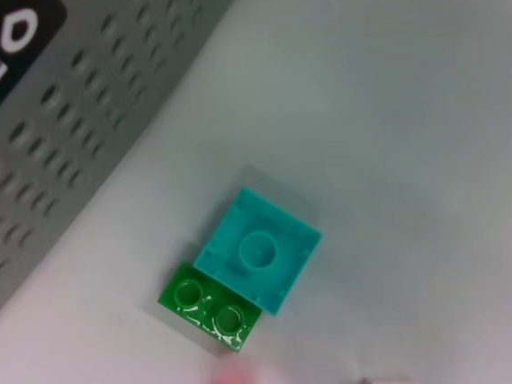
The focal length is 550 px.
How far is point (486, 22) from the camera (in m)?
0.21
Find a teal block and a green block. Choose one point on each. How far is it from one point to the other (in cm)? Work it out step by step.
Teal block: pixel (258, 249), depth ≈ 18.0 cm
Green block: pixel (209, 305), depth ≈ 17.5 cm
Gap in the image plane ≈ 2.3 cm
Depth gap = 18.0 − 17.5 = 0.5 cm
Total distance = √(gap in the image plane² + depth gap²) = √(2.3² + 0.5²) = 2.4 cm
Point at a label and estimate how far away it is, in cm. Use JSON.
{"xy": [24, 14], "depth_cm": 9.3}
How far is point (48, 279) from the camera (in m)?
0.18
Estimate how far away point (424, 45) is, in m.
0.21
